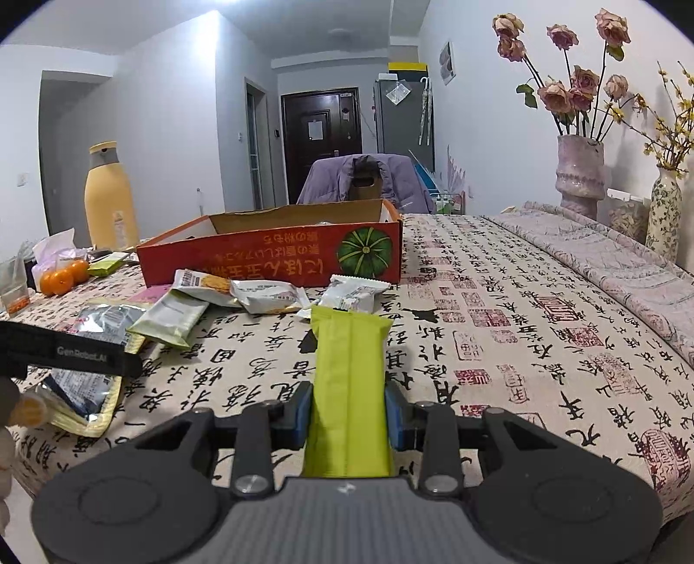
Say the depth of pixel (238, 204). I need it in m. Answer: 3.053 m
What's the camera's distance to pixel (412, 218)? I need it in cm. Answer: 74.1 cm
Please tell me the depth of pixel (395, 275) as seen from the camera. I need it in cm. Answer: 34.8 cm
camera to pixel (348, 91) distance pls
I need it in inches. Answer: 156.0 in
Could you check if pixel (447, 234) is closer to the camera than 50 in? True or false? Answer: true
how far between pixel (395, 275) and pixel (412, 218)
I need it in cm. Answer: 44.7 cm
